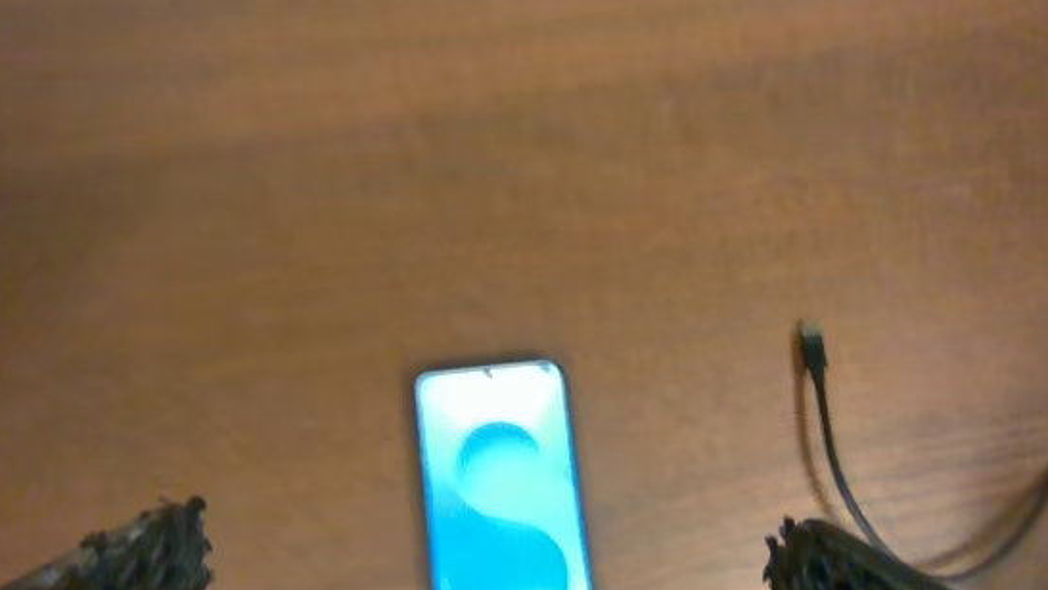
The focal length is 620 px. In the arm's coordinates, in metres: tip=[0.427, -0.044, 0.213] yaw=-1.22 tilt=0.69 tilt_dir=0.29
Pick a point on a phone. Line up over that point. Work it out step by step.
Phone: at (502, 514)
Going straight down, the gripper lands at: (477, 498)
Offset right in the image: about 0.012 m
Offset up in the image: about -0.008 m
Image right, in the arm's axes = (cos(yaw), sin(yaw)) = (cos(-1.22), sin(-1.22)) = (0.344, -0.939)
Image up, in the arm's axes = (-sin(yaw), cos(yaw)) = (0.939, 0.344)
Move = offset right * image right + offset up * image up = 0.012 * (0.344, -0.939) + (-0.008) * (0.939, 0.344) = (-0.003, -0.014) m
Goal = tip + move = (0.427, -0.044) + (-0.003, -0.014) = (0.424, -0.058) m
Distance to move = sqrt((-0.003)^2 + (-0.014)^2) = 0.014 m
Lined up before moving (within 0.02 m)? 0.014 < 0.02, so yes
